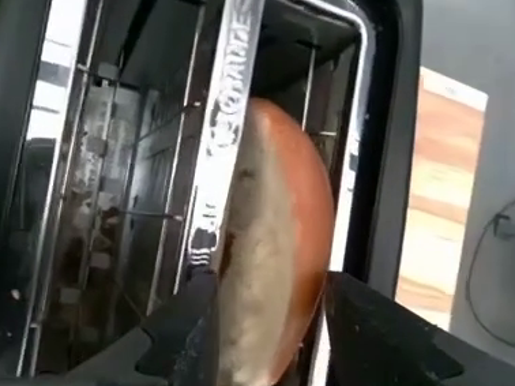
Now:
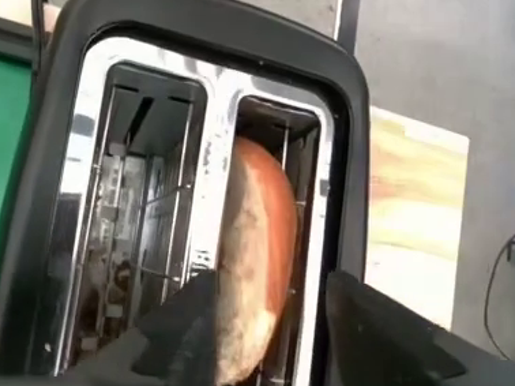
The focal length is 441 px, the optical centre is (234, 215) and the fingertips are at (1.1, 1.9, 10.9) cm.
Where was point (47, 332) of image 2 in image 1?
[13, 276]
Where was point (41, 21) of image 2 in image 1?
out of view
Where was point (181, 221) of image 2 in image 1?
[186, 154]
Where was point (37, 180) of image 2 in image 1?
out of view
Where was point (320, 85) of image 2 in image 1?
out of view
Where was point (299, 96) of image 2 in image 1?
out of view
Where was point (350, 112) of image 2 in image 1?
[400, 23]
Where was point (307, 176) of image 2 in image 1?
[339, 105]
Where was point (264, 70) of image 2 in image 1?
out of view
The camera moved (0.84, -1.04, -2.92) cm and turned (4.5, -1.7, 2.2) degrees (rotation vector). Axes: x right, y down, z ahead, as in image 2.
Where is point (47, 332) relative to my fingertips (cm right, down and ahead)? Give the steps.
Same point in image 1: (13, 276)
Lens distortion: small
Without the rotation = (13, 276) rotated by (-4.5, 1.7, -2.2) degrees = (29, 319)
Shift in x = 29 - 47 = -18 px
Pixels from centre = 29 - 234 = -205 px
Depth = (focal length * move right - pixels from centre * move ahead) / shift = (441 * 0.84 - (-205) * (-2.92)) / (-18) = (370.44 - 598.6) / (-18) = -228.16 / (-18) = 12.7 cm
Right of the camera = (x - centre x) * depth / focal length = (47 - 234) * 12.7 / 441 = -5.4 cm
Down from the camera = (y - centre y) * depth / focal length = (332 - 215) * 12.7 / 441 = 3.4 cm
Offset = (right, down, depth) - fingertips = (-5.4, 3.4, 12.7) - (1.1, 1.9, 10.9) = (-6.5, 1.5, 1.8) cm
Would the fingertips close on that exact spot? no
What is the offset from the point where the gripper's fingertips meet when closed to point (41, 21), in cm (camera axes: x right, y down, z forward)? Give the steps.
Same point in image 1: out of view, so can't triangulate
Depth ~ 27.6 cm
Right of the camera ~ -12.2 cm
Down from the camera ~ -12.3 cm
Offset = (right, down, depth) - fingertips = (-12.2, -12.3, 27.6) - (1.1, 1.9, 10.9) = (-13.3, -14.2, 16.7) cm
Would the fingertips close on that exact spot? no
